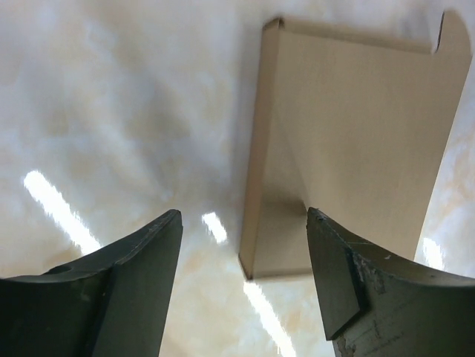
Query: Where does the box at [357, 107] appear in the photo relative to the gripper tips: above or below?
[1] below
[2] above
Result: 2
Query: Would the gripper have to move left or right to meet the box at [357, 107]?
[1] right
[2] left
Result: 1
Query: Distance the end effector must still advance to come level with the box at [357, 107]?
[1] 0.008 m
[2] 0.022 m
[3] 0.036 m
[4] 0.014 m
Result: 3
